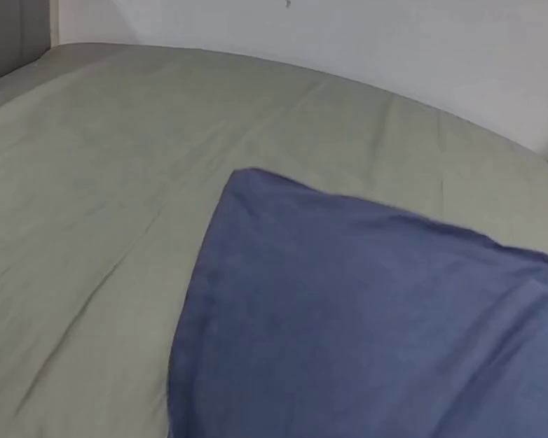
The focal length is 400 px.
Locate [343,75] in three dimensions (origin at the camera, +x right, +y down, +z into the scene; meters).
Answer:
(0.179, -0.381, 1.012)

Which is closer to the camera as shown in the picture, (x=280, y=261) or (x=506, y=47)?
(x=280, y=261)

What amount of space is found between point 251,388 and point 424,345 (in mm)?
146

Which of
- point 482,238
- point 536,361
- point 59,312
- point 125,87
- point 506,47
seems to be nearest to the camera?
point 59,312

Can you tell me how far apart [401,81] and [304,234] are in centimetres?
79.7

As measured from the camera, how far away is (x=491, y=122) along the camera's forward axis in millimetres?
1016

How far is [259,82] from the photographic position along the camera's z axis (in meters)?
0.78

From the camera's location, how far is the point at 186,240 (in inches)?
13.11

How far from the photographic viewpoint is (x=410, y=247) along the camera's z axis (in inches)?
15.48

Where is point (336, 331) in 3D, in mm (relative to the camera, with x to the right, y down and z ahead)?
(47, 81, 282)

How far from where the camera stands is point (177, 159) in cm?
45.0

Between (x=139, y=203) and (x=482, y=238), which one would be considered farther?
(x=482, y=238)

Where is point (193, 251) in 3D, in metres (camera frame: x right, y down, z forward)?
(-0.066, 0.025, 0.323)

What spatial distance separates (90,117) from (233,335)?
417 mm

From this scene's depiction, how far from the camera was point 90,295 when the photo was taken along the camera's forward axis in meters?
0.26

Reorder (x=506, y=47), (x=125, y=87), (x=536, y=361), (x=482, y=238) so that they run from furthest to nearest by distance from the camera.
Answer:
(x=506, y=47) → (x=125, y=87) → (x=482, y=238) → (x=536, y=361)

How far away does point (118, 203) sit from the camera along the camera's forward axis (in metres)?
0.36

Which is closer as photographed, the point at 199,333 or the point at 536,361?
the point at 199,333

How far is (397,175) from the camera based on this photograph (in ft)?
1.77

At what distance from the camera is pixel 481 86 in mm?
971

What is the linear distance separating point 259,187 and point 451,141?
0.52 m

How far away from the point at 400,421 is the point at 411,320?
0.10 meters

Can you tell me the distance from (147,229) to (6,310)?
137mm
